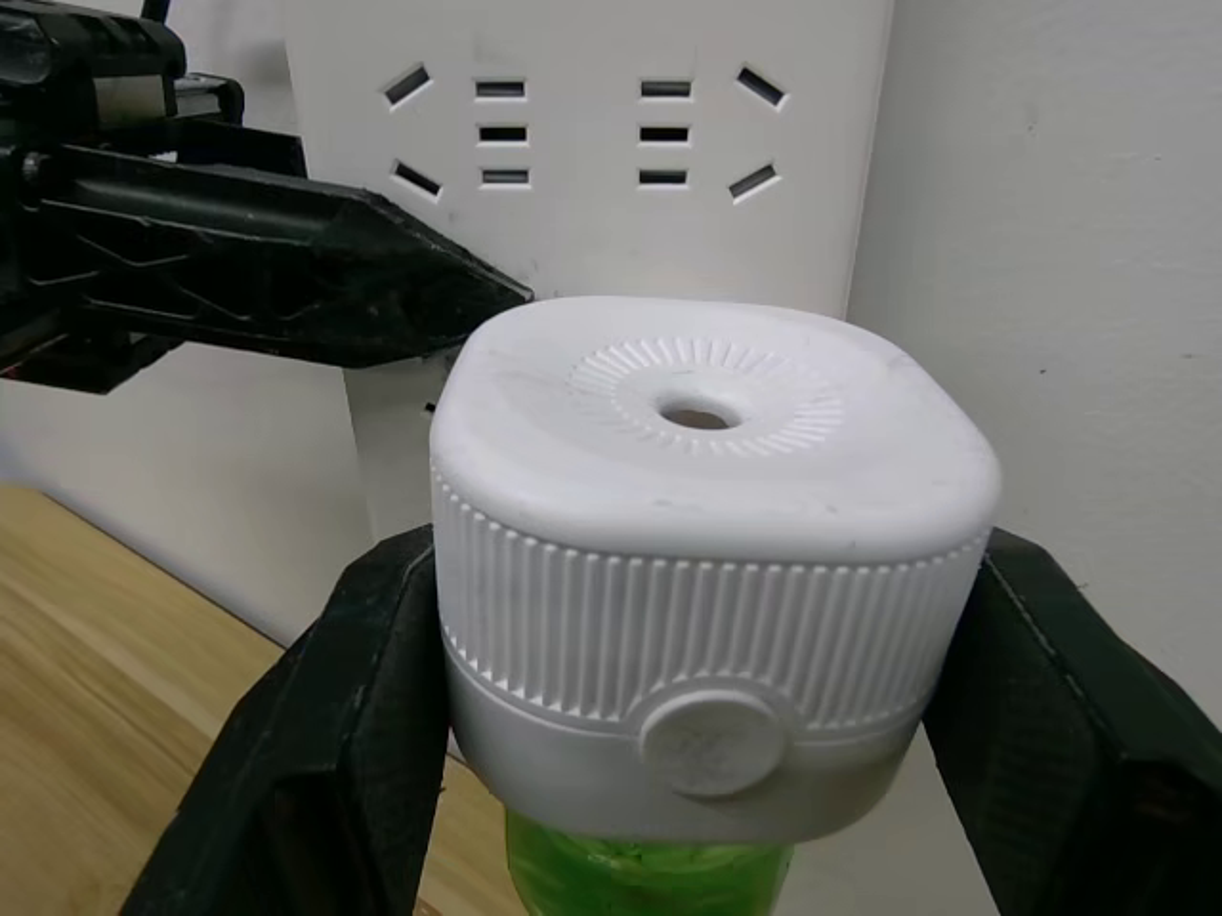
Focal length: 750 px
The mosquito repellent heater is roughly 5.1cm across.
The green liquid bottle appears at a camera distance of 8.6cm.
